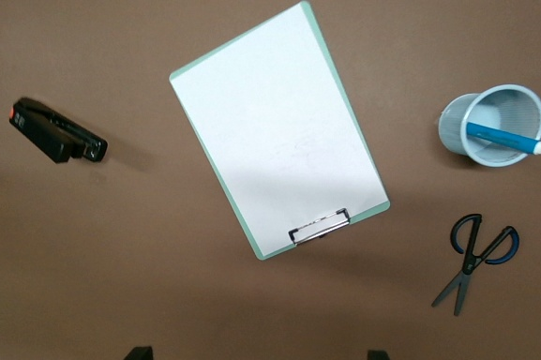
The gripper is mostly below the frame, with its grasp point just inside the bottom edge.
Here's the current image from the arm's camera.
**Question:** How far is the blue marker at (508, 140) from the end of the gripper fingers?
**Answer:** ~38.9cm

